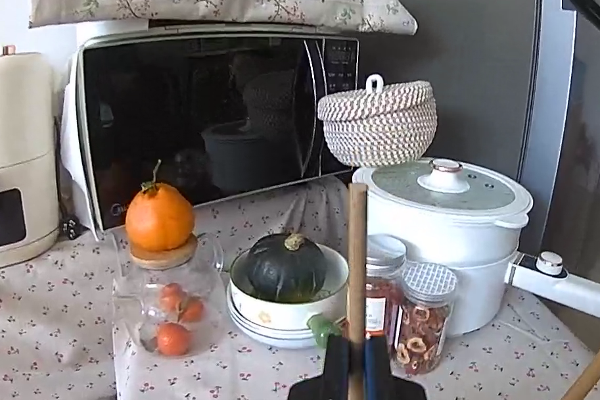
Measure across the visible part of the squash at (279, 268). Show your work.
Physical span ≈ 9.9 cm
Opposite edges: (246, 268), (327, 268)
Span in pixels = 327 - 246 = 81 px
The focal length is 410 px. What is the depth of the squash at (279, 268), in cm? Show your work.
Distance = focal length · physical span / span in pixels = 410 · 9.9 / 81 = 50.1 cm
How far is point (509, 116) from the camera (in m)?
0.661
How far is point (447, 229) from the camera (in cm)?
42.8
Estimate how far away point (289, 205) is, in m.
0.715
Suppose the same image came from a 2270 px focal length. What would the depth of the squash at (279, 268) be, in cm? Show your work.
Distance = focal length · physical span / span in pixels = 2270 · 9.9 / 81 = 277.4 cm
